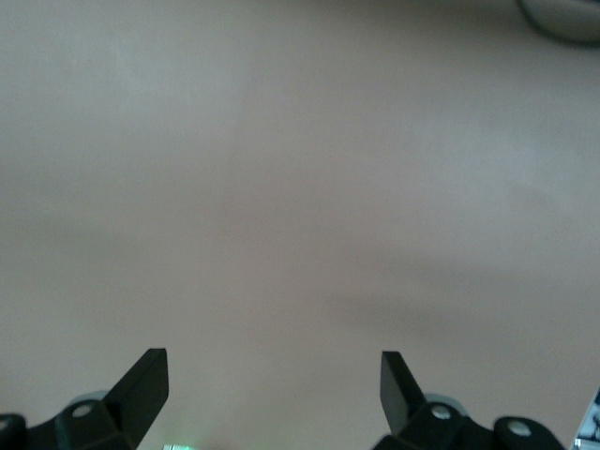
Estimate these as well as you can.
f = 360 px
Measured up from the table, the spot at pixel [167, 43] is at 0 millimeters.
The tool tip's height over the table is 439 millimeters.
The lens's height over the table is 587 millimeters.
